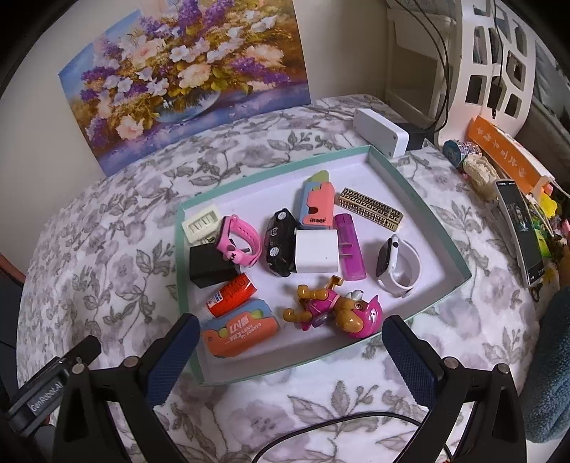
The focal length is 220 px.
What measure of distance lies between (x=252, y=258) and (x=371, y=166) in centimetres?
22.5

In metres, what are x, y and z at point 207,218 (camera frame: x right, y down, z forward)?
(-0.098, -0.039, 0.250)

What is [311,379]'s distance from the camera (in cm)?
17.6

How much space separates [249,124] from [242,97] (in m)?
0.07

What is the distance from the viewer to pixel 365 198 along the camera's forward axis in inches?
9.73

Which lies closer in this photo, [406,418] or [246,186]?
[406,418]

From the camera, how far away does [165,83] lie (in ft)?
1.04

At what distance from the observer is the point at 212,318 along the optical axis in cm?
21.2

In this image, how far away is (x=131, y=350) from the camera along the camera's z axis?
20.4 centimetres

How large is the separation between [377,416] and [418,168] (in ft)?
1.14

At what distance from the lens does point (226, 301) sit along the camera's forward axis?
0.661ft

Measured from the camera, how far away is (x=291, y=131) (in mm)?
364

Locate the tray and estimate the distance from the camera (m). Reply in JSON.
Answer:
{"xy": [418, 201], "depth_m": 0.230}

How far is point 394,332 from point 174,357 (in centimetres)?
9.9

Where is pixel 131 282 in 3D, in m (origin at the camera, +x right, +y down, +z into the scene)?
(-0.227, 0.046, 0.254)

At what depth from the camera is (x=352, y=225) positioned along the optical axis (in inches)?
9.36

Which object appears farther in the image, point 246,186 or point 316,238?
point 246,186

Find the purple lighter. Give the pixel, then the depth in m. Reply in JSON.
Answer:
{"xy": [351, 246], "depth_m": 0.223}

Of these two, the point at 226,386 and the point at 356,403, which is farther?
the point at 226,386
